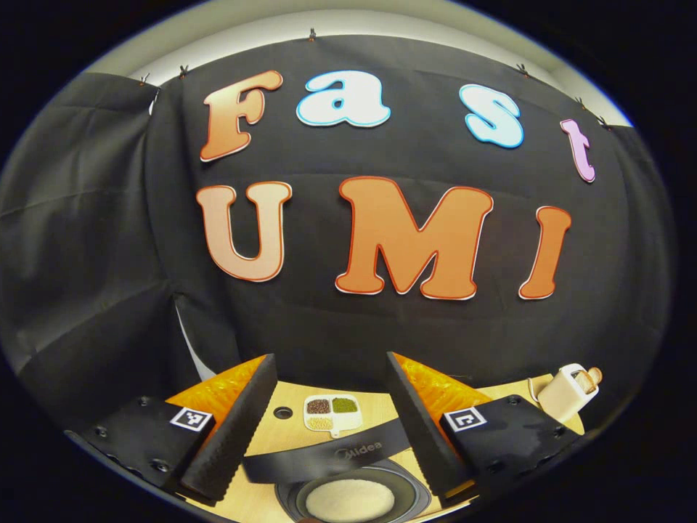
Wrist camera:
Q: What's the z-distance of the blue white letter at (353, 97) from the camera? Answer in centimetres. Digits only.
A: 43.9
